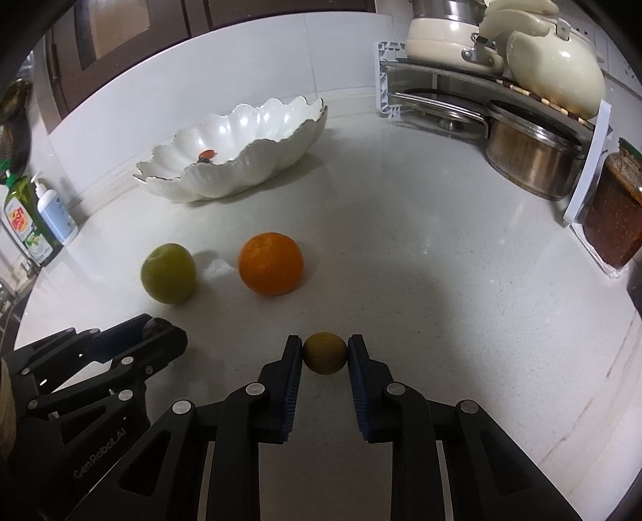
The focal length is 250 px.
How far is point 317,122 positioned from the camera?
24.5cm

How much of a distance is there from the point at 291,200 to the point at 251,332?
5.84 inches

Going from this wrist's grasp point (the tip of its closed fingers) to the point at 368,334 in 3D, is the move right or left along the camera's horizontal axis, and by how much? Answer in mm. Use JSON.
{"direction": "right", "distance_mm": 26}

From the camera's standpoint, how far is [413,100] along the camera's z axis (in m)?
0.297

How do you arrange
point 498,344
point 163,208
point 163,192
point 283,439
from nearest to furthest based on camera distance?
point 283,439 < point 498,344 < point 163,192 < point 163,208

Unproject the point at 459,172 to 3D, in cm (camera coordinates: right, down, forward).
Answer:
(17.3, -13.3, 26.4)

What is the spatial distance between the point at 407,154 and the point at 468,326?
0.841ft

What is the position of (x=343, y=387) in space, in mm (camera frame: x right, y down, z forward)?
(11, 63, 130)

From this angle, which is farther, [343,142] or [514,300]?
[343,142]

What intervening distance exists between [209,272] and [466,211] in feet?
0.821

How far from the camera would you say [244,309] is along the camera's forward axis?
17.0cm

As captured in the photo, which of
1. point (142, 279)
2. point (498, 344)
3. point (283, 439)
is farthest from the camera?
point (142, 279)

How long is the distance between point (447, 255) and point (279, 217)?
6.22 inches

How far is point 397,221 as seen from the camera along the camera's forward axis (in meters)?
0.211

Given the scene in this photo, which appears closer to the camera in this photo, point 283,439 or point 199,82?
point 283,439

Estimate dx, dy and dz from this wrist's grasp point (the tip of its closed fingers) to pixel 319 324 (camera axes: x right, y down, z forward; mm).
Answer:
(-5, -5, 28)

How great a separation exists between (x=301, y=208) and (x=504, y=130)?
28.0cm

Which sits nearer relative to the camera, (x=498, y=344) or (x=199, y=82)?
(x=498, y=344)

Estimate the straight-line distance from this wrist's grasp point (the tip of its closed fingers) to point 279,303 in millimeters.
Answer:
55

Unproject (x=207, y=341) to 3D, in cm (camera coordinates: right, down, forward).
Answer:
(-8.3, 4.6, 15.6)

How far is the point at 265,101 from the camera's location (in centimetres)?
38.2

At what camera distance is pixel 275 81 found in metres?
0.356

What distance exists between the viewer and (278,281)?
158 millimetres

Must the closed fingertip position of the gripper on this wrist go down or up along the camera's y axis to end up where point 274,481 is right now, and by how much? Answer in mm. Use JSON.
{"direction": "down", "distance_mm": 74}

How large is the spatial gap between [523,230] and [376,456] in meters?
0.242

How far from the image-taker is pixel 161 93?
0.941 feet

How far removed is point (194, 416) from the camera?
0.062 meters
